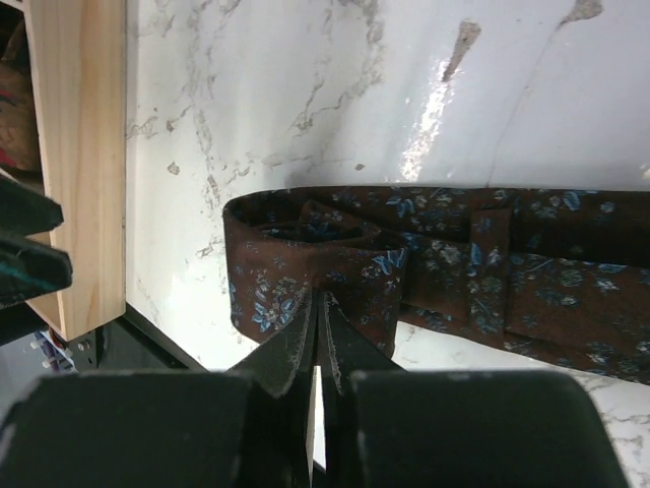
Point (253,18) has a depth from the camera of 0.180 metres.
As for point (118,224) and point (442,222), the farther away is point (118,224).
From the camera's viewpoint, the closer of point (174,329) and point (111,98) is point (111,98).
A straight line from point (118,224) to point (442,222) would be 0.237 metres long.
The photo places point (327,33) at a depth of 0.163 metres.
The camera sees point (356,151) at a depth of 0.173 metres.
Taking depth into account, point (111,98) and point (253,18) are 0.115 metres apart.
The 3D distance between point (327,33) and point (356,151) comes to 0.050 metres.
